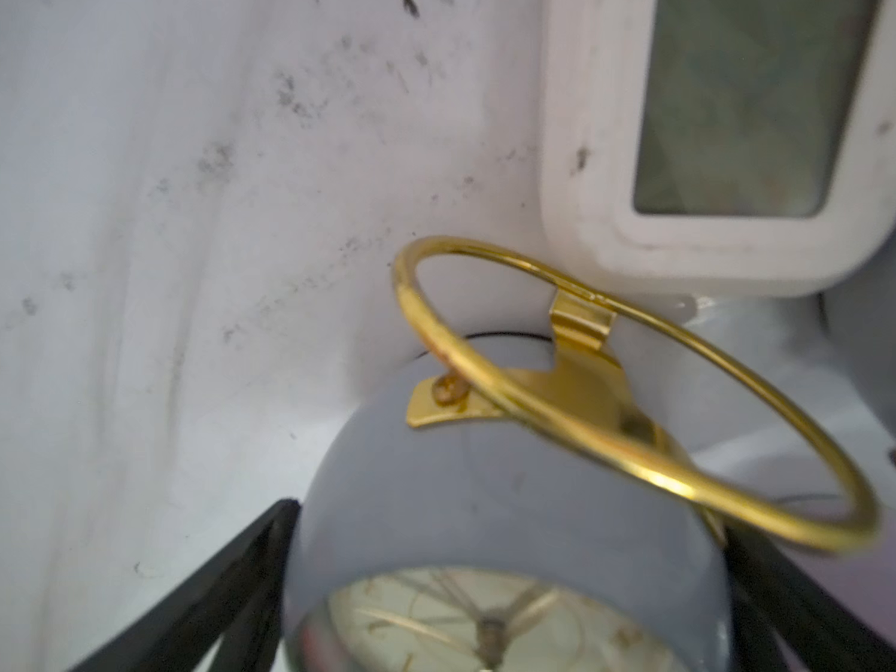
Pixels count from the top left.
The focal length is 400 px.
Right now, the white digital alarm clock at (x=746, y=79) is 4 inches from the gripper tips.
